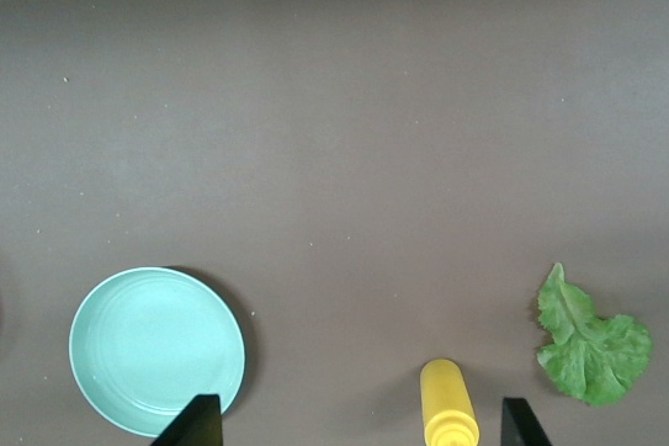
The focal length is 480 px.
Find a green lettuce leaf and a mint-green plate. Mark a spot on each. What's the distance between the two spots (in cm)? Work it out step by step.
Green lettuce leaf: at (595, 356), depth ≈ 53.4 cm
Mint-green plate: at (154, 343), depth ≈ 54.6 cm
Difference in the image plane ≈ 50.3 cm
Depth difference = 54.6 - 53.4 = 1.2 cm
Straight-line distance = √(difference in the image plane² + depth difference²) = √(50.3² + 1.2²) = 50.3 cm
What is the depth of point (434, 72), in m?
0.51
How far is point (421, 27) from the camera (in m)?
0.51
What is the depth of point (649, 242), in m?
0.53
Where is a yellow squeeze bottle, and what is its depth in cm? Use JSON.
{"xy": [447, 412], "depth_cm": 41.8}
